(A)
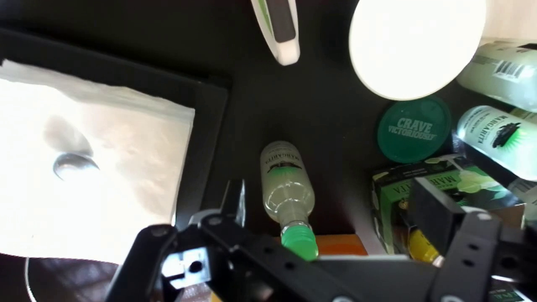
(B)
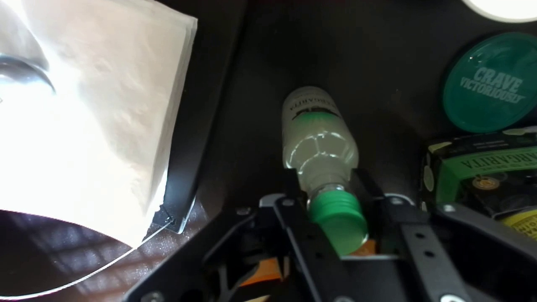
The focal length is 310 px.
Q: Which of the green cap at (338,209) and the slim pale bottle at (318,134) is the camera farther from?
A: The slim pale bottle
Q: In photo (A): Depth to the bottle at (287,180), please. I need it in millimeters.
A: Around 277 mm
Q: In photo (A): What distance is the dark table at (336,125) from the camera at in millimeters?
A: Around 358 mm
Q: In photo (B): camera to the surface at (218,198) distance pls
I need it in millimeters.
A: Around 334 mm
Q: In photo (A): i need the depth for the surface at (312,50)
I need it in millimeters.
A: Around 320 mm
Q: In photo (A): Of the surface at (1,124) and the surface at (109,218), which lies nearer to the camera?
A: The surface at (1,124)
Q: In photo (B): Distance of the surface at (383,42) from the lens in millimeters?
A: Around 253 mm
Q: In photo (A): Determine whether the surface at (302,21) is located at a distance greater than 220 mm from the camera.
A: Yes
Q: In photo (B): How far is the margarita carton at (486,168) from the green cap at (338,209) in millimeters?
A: Around 173 mm
